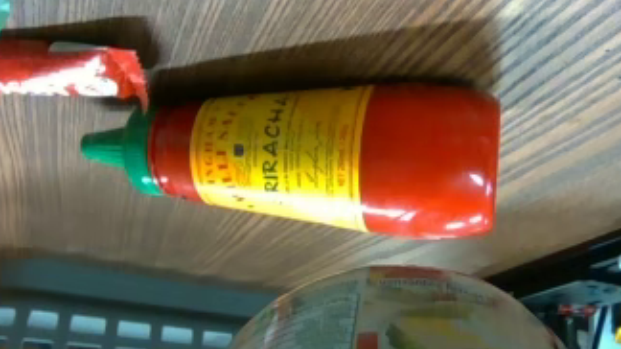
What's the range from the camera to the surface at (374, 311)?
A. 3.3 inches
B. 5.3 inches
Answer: A
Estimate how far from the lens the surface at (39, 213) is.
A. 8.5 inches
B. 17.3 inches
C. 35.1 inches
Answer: B
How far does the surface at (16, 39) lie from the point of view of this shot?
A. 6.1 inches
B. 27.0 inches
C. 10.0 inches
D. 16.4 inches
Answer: C
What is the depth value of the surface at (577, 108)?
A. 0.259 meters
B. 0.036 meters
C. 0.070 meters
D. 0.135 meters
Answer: A
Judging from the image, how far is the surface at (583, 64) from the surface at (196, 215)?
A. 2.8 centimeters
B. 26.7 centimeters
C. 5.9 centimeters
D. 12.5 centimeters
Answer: B
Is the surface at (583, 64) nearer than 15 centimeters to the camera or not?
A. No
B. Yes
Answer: A
